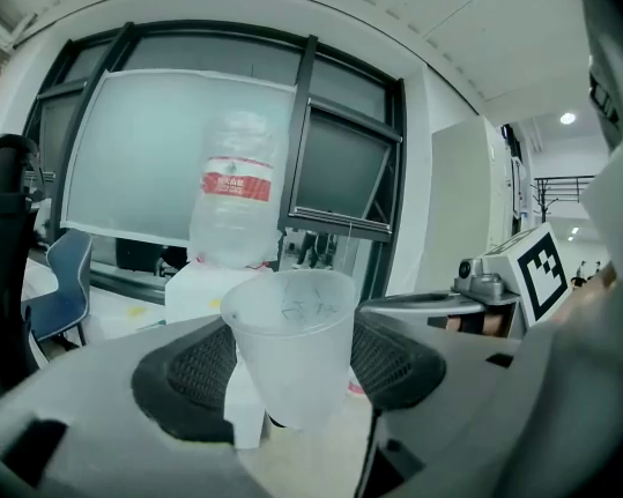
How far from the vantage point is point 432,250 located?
1.03 meters

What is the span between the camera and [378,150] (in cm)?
132.4

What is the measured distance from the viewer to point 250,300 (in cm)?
10.0

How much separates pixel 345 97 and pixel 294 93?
0.51m

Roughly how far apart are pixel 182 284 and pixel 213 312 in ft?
0.34

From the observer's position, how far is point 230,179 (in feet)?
1.23

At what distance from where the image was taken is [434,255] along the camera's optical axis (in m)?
1.02

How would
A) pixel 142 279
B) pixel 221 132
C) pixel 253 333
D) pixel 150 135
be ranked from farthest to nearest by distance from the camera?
pixel 142 279 > pixel 150 135 > pixel 221 132 > pixel 253 333

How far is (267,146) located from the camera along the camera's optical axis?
1.310 ft

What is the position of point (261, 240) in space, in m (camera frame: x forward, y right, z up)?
(0.476, -0.139, 0.022)

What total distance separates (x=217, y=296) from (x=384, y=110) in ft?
6.43

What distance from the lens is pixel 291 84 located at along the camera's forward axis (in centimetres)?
97.6

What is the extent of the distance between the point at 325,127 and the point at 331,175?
0.37 m

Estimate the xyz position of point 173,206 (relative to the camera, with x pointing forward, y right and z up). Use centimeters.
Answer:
(86.1, -84.2, 24.8)

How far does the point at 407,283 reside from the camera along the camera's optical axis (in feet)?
3.91

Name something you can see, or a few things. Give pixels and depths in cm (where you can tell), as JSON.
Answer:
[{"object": "cup", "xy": [293, 327]}, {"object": "dispenser", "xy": [207, 288], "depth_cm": 37.7}]

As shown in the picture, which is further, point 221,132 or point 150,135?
point 150,135
